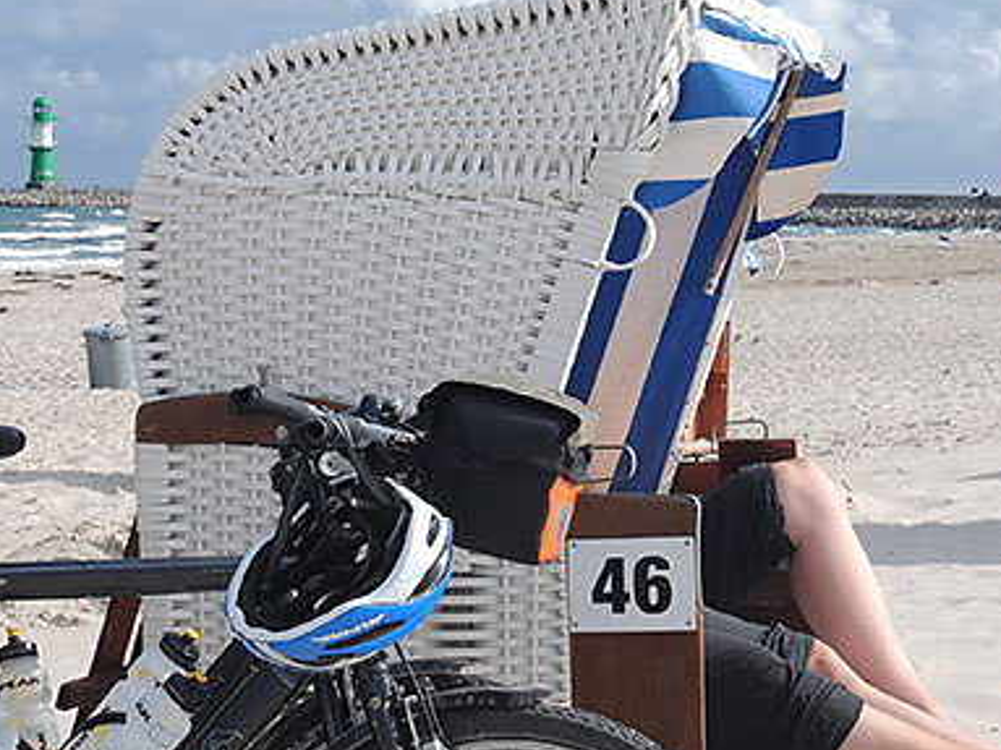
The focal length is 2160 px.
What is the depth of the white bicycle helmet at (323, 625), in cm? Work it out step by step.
Edge pixels: (231, 576), (451, 576)
Actual size: about 29.3 cm
Size in pixels = 451 - 231 = 220 px
Distance from the camera = focal length * actual size / size in pixels = 2160 * 29.3 / 220 = 287.7 cm
